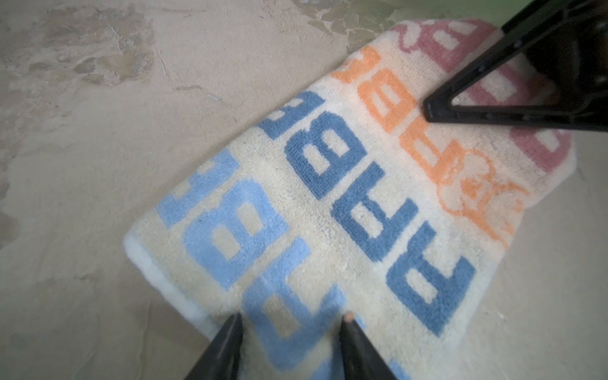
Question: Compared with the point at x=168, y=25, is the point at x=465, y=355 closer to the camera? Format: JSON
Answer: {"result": true}

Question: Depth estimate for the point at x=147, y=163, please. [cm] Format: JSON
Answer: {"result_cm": 12.7}

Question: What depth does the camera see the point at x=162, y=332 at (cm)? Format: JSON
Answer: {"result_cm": 9.9}

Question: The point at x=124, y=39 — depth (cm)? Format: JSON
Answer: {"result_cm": 16.0}

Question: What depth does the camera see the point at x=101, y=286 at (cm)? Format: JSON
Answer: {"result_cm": 10.3}

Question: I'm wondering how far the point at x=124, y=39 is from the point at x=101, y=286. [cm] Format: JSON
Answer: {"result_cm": 16.2}

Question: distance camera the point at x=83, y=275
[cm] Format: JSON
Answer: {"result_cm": 10.3}

